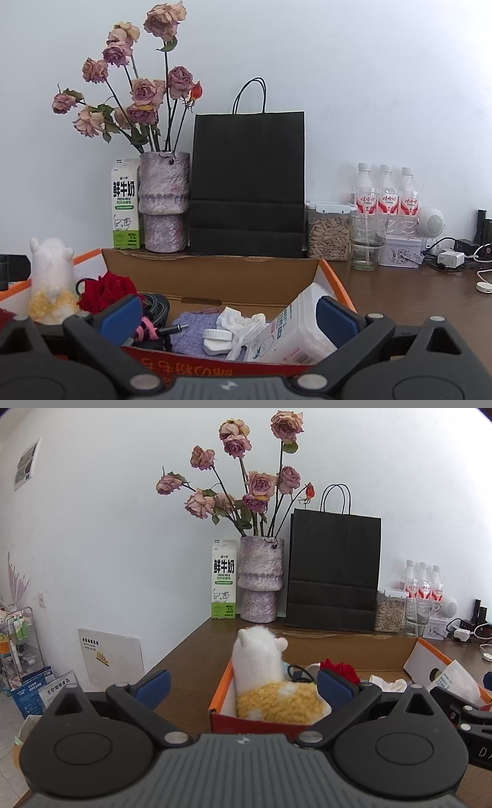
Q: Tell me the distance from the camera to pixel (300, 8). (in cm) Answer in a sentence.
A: Seen from the camera, pixel (300, 8) lies at a depth of 68.4 cm.
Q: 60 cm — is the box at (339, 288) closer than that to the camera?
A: Yes.
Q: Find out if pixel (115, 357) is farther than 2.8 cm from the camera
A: Yes.
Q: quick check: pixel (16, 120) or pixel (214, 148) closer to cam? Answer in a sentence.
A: For pixel (16, 120) versus pixel (214, 148), closer to the camera is pixel (214, 148).
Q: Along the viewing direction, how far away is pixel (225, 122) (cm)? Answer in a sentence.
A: The distance from the camera to pixel (225, 122) comes out to 63.6 cm.
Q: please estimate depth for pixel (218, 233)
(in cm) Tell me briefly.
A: The distance between the lens and pixel (218, 233) is 63.3 cm.
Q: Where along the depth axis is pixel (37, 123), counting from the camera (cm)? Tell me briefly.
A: The distance between the lens and pixel (37, 123) is 81.7 cm.
